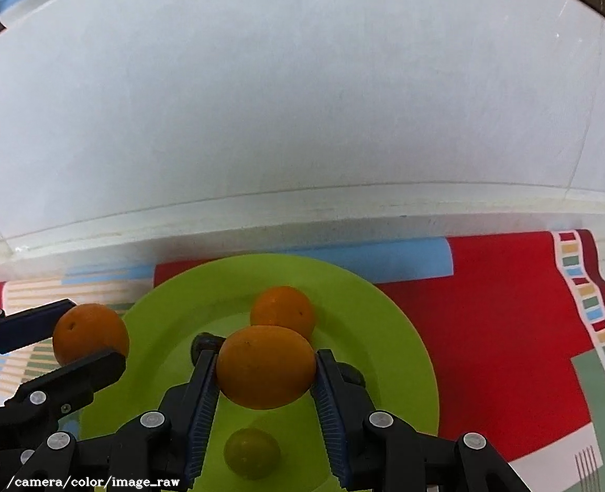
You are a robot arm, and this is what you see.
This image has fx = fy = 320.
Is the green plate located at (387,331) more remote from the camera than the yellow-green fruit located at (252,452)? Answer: yes
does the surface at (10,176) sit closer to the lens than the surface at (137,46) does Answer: no
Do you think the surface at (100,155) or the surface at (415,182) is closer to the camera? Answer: surface at (100,155)
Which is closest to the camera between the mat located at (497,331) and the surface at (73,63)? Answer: surface at (73,63)
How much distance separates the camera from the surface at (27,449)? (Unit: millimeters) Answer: 61
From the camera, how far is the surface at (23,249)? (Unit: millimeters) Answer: 241
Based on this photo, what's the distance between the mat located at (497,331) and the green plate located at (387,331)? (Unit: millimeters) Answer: 92
